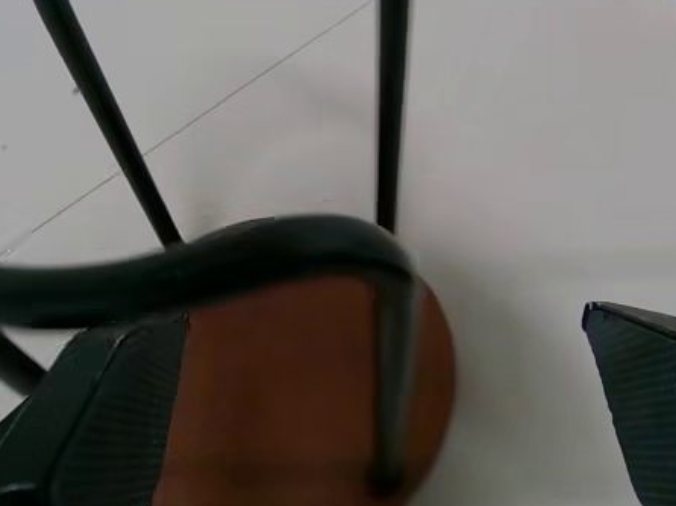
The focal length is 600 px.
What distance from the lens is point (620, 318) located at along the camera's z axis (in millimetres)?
93

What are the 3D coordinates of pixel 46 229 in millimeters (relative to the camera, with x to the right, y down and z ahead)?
(-118, -10, 238)

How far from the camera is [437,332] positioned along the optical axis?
18.0 cm

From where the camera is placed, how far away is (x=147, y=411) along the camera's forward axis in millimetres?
80

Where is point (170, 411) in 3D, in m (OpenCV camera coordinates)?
(-0.026, 0.025, 0.091)

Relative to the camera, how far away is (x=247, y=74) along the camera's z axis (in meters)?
0.279

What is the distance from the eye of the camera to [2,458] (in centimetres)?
5.9

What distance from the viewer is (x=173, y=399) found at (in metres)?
0.093

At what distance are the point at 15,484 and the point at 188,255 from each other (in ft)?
0.092

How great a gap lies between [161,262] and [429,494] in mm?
128

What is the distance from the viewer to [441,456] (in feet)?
0.538

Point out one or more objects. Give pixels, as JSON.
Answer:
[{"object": "reddish-brown disc", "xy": [291, 426]}]

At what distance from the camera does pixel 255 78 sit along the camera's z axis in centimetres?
27.7
